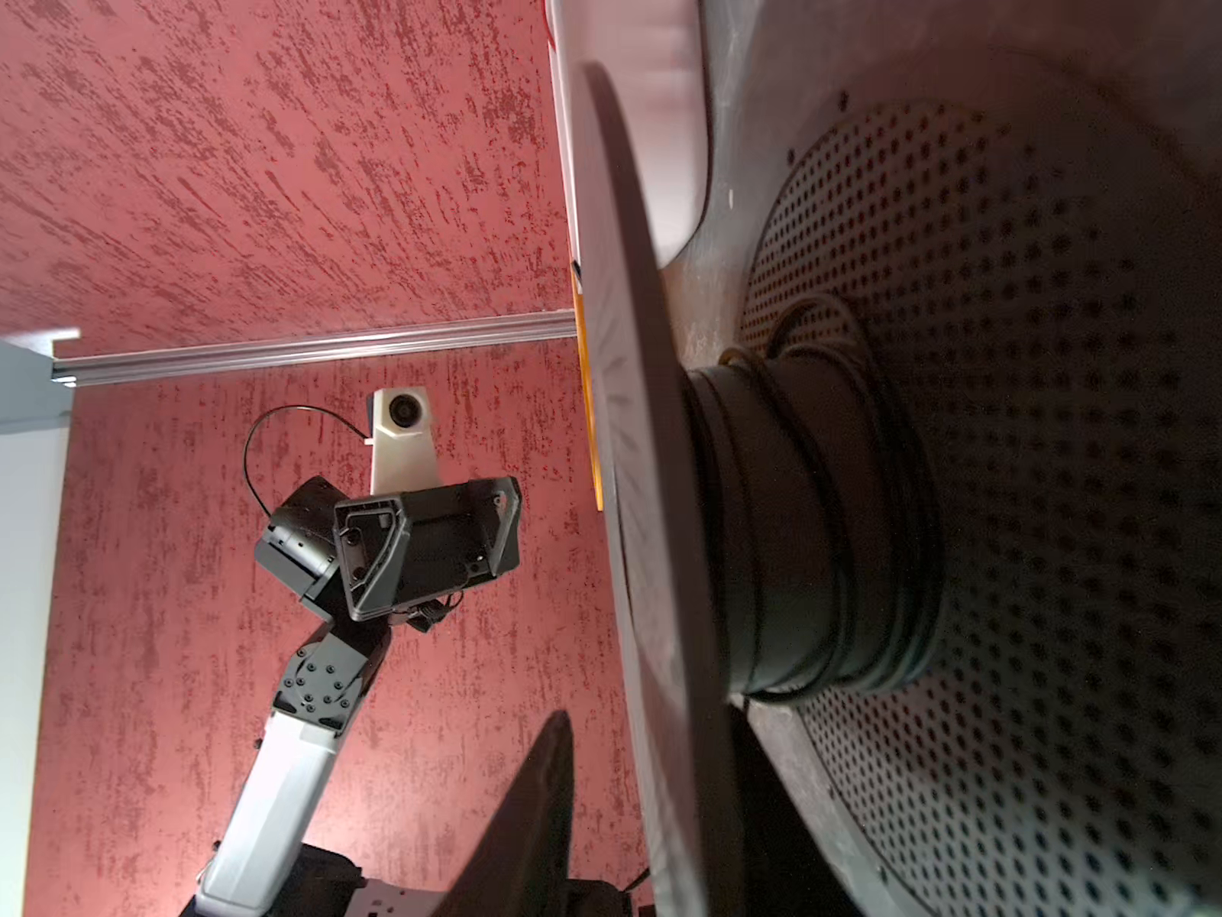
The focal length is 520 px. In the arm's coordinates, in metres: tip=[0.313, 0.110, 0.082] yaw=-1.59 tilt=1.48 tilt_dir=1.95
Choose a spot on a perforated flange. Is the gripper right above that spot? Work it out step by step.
Perforated flange: at (1116, 756)
Spot straight below the gripper: (985, 695)
Offset right in the picture ≈ 0.015 m
Offset up in the picture ≈ 0.020 m (as if seen from straight overhead; perspective puts the point's pixel below the landing spot)
Picture right, in the arm's axes = (cos(yaw), sin(yaw)) = (cos(-1.59), sin(-1.59)) = (-0.019, -1.000)
Picture up, in the arm's axes = (-sin(yaw), cos(yaw)) = (1.000, -0.019)
Move = offset right * picture right + offset up * picture up = 0.015 * (-0.019, -1.000) + 0.020 * (1.000, -0.019) = (0.020, -0.015) m
New position = tip + move = (0.313, 0.110) + (0.020, -0.015) = (0.333, 0.095) m
Length of the move = sqrt(0.020^2 + (-0.015)^2) = 0.025 m
Lined up (within 0.02 m)? 0.025 >= 0.02, so no
